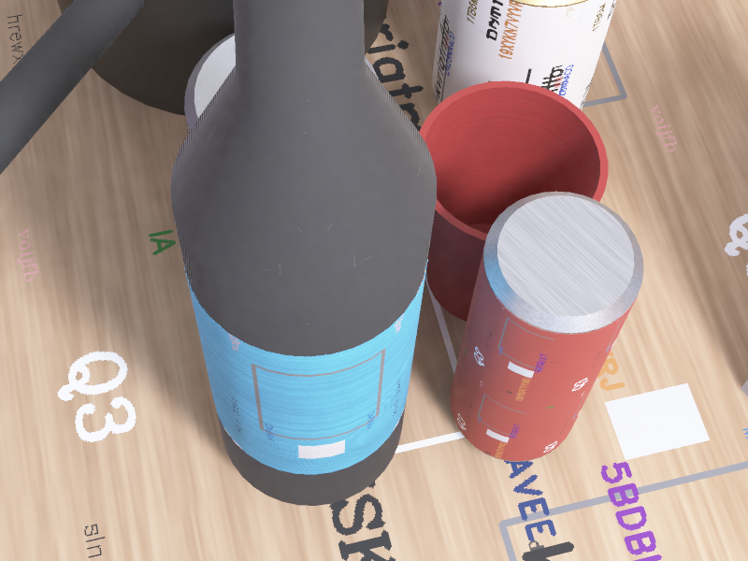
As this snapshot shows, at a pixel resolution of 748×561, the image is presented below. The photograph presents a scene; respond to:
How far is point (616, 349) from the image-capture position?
540mm

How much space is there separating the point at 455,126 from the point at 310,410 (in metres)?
0.147

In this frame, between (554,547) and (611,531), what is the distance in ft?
0.081

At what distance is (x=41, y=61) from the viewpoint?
1.543 ft

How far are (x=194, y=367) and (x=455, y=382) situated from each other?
113mm

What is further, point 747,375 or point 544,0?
point 747,375

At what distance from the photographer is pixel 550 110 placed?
19.36 inches

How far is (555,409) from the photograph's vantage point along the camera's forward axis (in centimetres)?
46.0

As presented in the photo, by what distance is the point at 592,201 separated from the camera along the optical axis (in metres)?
0.418

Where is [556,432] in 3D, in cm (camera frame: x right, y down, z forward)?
(7.2, 6.0, 48.8)

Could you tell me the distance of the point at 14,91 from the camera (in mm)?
460

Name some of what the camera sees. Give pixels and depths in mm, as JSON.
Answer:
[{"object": "cup", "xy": [499, 168], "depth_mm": 529}]

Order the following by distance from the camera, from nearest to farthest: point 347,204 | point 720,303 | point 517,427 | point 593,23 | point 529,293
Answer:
point 347,204
point 529,293
point 517,427
point 593,23
point 720,303

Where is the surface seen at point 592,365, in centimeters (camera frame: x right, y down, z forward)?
(7.6, 2.9, 43.2)

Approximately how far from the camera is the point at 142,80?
571 mm

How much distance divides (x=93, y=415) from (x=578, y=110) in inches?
9.21

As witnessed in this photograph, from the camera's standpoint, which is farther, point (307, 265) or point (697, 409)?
point (697, 409)

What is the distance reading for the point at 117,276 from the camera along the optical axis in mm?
548
